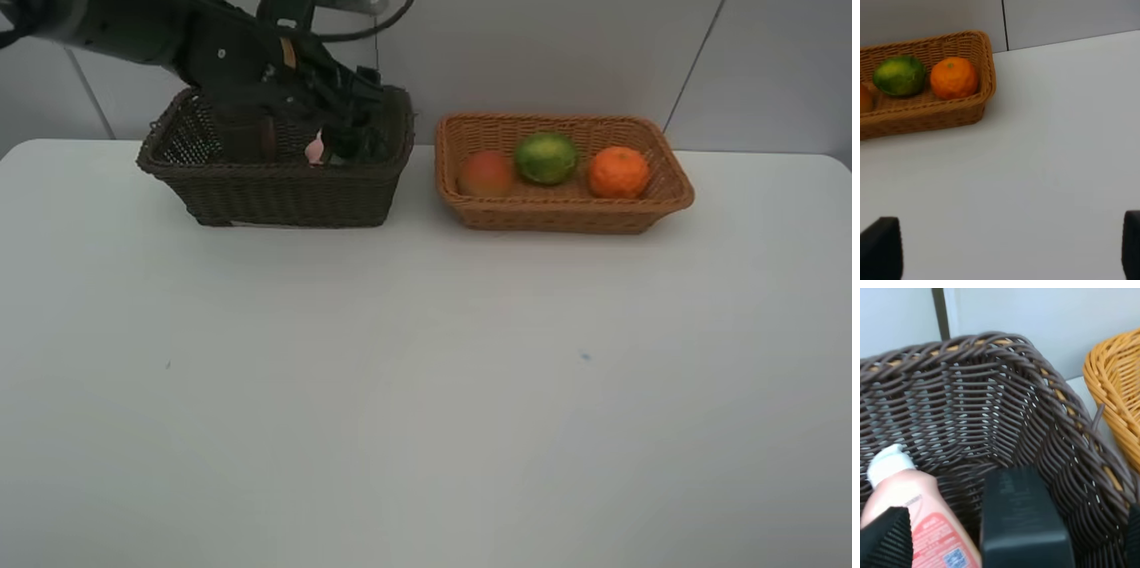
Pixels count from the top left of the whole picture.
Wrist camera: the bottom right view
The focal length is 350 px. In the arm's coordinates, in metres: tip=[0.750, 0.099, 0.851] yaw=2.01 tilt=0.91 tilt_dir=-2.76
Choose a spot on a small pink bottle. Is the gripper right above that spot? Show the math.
Small pink bottle: pixel (918, 515)
Going straight down, the gripper lands at: (1014, 527)
Offset right in the image ~ -0.047 m
Offset up in the image ~ 0.021 m
Image right, in the arm's axes = (cos(yaw), sin(yaw)) = (cos(2.01), sin(2.01)) = (-0.425, 0.905)
Image up, in the arm's axes = (-sin(yaw), cos(yaw)) = (-0.905, -0.425)
Move = offset right * image right + offset up * image up = -0.047 * (-0.425, 0.905) + 0.021 * (-0.905, -0.425) = (0.001, -0.051) m
Goal = tip + move = (0.750, 0.099) + (0.001, -0.051) = (0.751, 0.048) m
Distance to move = sqrt(0.001**2 + (-0.051)**2) = 0.051 m
Lined up (within 0.02 m)? 0.051 >= 0.02, so no
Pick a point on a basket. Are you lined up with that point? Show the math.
Basket: pixel (964, 404)
Going straight down, the gripper lands at: (1014, 527)
Offset right in the image ~ -0.026 m
Offset up in the image ~ 0.095 m
Image right, in the arm's axes = (cos(yaw), sin(yaw)) = (cos(2.01), sin(2.01)) = (-0.425, 0.905)
Image up, in the arm's axes = (-sin(yaw), cos(yaw)) = (-0.905, -0.425)
Move = offset right * image right + offset up * image up = -0.026 * (-0.425, 0.905) + 0.095 * (-0.905, -0.425) = (-0.075, -0.064) m
Goal = tip + move = (0.750, 0.099) + (-0.075, -0.064) = (0.675, 0.035) m
Distance to move = sqrt((-0.075)**2 + (-0.064)**2) = 0.099 m
Lined up (within 0.02 m)? 0.099 >= 0.02, so no
